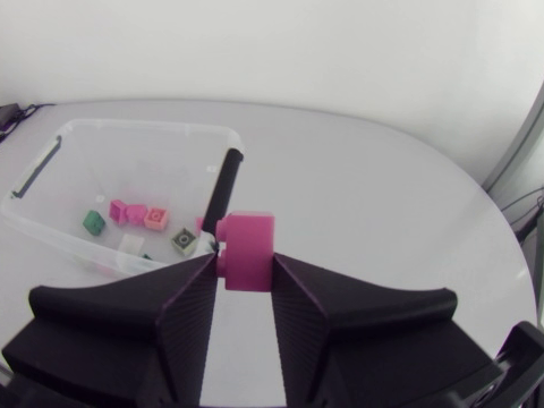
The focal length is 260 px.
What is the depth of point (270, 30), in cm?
52.3
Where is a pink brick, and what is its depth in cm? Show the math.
Pixel: (244, 248)
Edges: (244, 290), (249, 212)
Size in the image = sqrt((249 - 244)**2 + (290 - 212)**2) = 78 px
Physical size ~ 3.3 cm
Distance from the camera = focal length * physical size / size in the image = 260 * 3.3 / 78 = 11.0 cm
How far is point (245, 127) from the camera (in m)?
0.605
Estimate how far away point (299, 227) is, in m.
0.423
